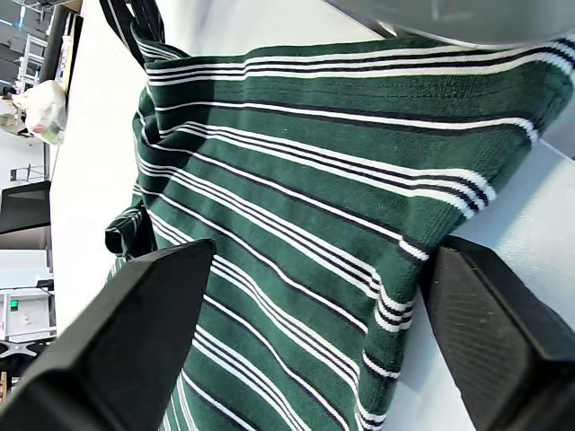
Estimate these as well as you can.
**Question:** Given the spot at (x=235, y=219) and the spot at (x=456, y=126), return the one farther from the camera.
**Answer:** the spot at (x=235, y=219)

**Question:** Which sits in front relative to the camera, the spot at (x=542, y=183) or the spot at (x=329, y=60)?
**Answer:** the spot at (x=542, y=183)

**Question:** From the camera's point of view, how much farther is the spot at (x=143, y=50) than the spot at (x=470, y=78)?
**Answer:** 0.117 meters

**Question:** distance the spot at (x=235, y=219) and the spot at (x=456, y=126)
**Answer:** 0.112 meters

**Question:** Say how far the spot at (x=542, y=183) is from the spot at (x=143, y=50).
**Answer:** 0.252 meters

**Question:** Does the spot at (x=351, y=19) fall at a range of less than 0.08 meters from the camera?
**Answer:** no

